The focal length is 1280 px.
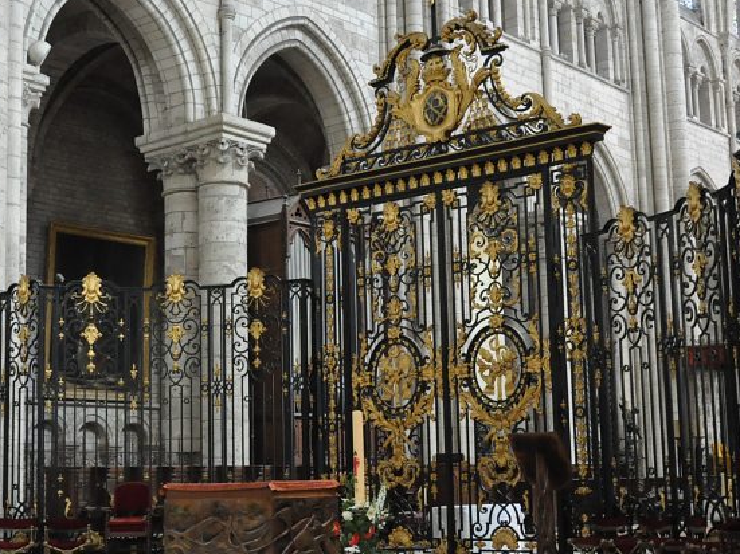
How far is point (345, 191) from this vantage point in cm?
1265

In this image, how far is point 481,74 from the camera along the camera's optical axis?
11689mm

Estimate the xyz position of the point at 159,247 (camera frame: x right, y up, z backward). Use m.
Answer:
(-4.11, 0.57, -24.91)

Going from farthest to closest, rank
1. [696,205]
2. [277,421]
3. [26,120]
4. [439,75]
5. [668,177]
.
[668,177]
[277,421]
[26,120]
[439,75]
[696,205]

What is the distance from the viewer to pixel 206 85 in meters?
18.0

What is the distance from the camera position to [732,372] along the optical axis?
961cm

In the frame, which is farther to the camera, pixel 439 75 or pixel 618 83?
pixel 618 83

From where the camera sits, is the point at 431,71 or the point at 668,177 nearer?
the point at 431,71

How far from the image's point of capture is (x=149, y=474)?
13647 millimetres

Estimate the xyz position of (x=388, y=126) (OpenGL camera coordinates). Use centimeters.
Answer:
(18, 148, -1259)

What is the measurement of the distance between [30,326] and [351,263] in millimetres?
3536

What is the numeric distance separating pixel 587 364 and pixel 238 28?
9473mm

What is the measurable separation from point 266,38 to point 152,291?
649cm

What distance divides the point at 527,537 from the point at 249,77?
9.82 meters

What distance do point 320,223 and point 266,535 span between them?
13.4 feet

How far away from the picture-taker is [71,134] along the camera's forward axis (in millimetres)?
24335

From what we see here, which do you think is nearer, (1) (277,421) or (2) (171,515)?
(2) (171,515)

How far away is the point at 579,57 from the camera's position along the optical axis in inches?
1073

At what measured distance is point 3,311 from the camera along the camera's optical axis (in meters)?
13.9

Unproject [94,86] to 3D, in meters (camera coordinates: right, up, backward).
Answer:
(-5.27, 3.65, -24.55)

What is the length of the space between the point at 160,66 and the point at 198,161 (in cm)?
144

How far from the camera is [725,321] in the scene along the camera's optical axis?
9707 millimetres

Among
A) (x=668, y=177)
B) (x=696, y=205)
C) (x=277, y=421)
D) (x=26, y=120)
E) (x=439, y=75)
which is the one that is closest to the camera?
(x=696, y=205)
